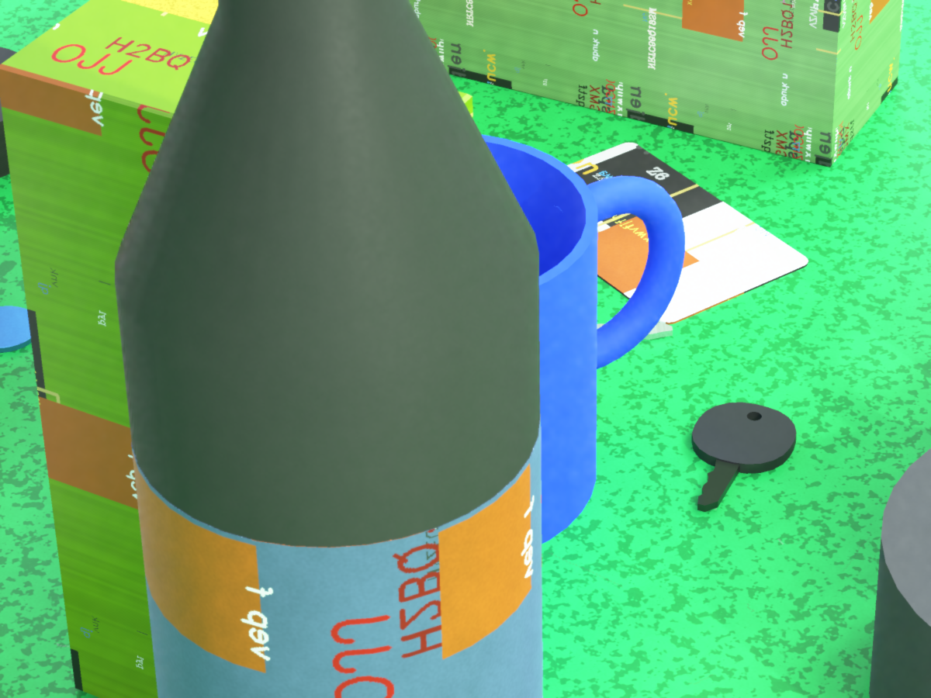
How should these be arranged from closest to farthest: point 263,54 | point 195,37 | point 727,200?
point 263,54 < point 195,37 < point 727,200

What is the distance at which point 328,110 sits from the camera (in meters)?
0.491

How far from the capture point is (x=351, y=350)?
49.9 centimetres

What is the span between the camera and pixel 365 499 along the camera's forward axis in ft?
1.691

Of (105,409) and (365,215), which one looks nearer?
(365,215)

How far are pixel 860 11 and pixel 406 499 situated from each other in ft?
1.369

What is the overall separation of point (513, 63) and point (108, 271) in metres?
0.332

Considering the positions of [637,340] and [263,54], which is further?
[637,340]

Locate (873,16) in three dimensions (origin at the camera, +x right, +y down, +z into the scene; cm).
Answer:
(12.4, -10.2, 90.6)

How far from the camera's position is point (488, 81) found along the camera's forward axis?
95.2cm

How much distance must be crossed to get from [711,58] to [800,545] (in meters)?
0.204

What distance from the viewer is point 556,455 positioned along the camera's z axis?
748mm

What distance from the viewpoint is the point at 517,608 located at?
0.553 m

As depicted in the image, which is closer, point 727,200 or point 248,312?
point 248,312

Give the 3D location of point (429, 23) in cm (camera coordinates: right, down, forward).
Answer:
(-1.2, -10.4, 95.1)

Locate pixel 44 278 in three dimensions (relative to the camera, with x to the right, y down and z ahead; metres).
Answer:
(-0.091, -0.015, 0.645)

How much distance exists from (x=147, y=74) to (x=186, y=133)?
11.1 cm

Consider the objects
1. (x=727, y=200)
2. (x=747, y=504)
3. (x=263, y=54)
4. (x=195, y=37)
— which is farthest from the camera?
(x=727, y=200)

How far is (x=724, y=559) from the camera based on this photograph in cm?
75.3

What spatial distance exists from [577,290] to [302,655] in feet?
0.697

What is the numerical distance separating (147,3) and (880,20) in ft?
0.745

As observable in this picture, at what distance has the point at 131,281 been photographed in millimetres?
518

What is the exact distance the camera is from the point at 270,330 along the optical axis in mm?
499
